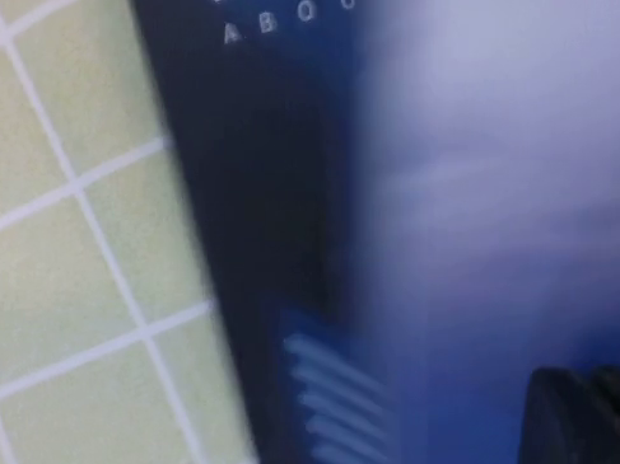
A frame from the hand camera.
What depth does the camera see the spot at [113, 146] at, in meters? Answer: 0.22 m
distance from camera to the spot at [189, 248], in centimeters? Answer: 22 cm
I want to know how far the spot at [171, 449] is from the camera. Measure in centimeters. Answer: 23 cm
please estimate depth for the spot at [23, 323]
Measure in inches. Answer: 9 in
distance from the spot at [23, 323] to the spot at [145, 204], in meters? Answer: 0.06 m
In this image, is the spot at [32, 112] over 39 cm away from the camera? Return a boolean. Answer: false
